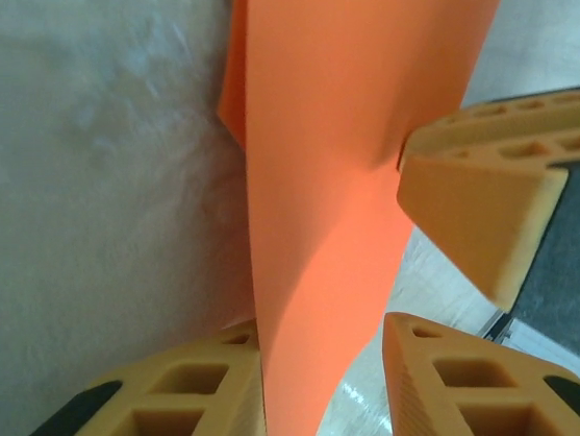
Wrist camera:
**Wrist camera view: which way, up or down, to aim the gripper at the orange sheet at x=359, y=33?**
up

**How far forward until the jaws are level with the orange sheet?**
0.023 meters

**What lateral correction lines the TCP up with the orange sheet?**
right: 0.007 meters

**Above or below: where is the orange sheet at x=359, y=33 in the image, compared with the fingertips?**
above

